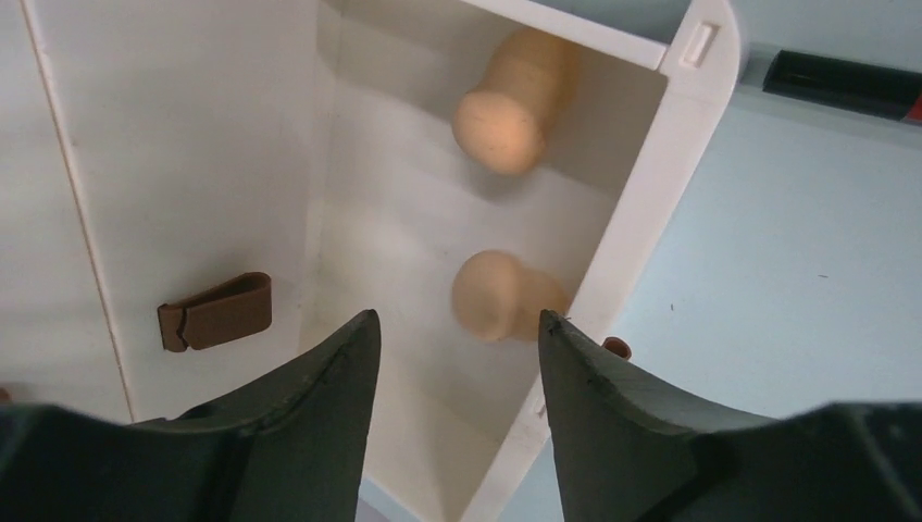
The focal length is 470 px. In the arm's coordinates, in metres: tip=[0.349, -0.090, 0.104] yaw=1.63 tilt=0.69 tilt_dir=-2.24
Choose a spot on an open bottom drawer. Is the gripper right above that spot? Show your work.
Open bottom drawer: at (636, 218)
Spot straight below the gripper: (560, 229)
Gap right in the image ≈ 0.045 m
Gap up in the image ≈ 0.037 m
Image right, in the arm's axes = (cos(yaw), sin(yaw)) = (cos(1.63), sin(1.63)) = (-0.059, 0.998)
Image up, in the arm's axes = (-sin(yaw), cos(yaw)) = (-0.998, -0.059)
Move = gap right × image right + gap up × image up = 0.045 × (-0.059, 0.998) + 0.037 × (-0.998, -0.059) = (-0.040, 0.043) m
Target = tip + move = (0.349, -0.090) + (-0.040, 0.043) = (0.309, -0.047) m
Length of the move = √((-0.040)² + 0.043²) = 0.059 m
Lined up (within 0.02 m)? 0.059 ≥ 0.02, so no
